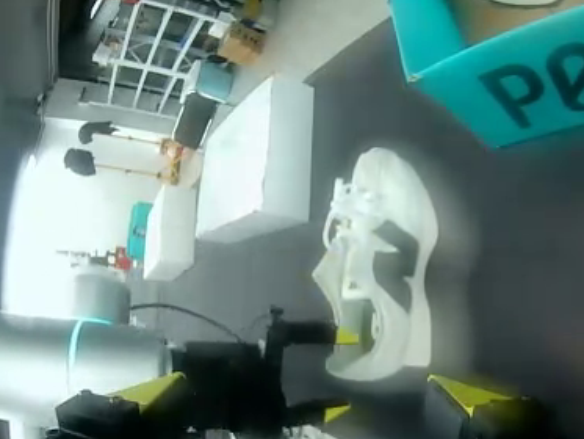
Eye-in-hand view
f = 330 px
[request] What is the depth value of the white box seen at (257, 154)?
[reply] That's 23.6 inches.
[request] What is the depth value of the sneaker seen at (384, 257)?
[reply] That's 14.1 inches.
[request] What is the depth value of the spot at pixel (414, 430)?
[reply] That's 13.1 inches.
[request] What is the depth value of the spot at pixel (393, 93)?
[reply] That's 18.3 inches.
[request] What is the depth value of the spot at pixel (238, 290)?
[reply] That's 32.2 inches.
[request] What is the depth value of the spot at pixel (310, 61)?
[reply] That's 89.8 inches.
